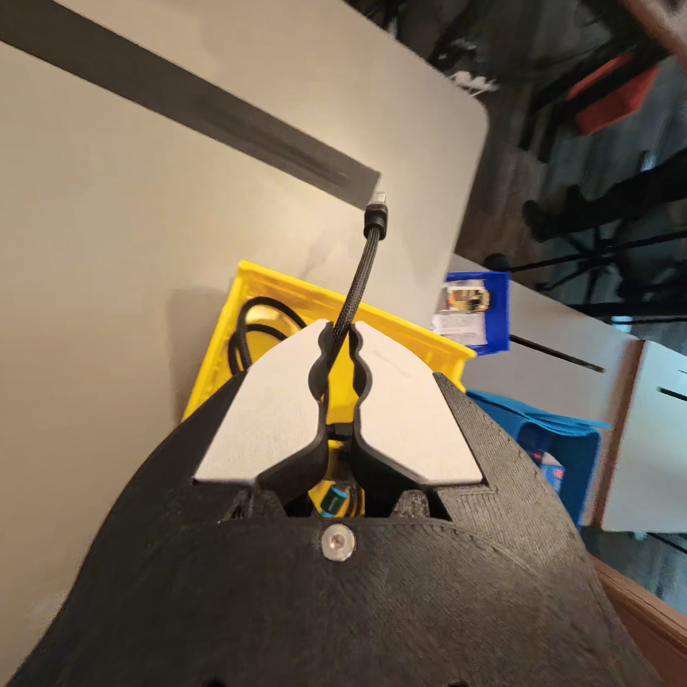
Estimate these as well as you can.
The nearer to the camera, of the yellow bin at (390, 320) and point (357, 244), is the yellow bin at (390, 320).
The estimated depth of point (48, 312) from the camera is 24 centimetres.
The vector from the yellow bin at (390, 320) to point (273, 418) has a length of 16 centimetres.
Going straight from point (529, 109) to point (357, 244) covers 219 centimetres.
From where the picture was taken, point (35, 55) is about 22 centimetres away.
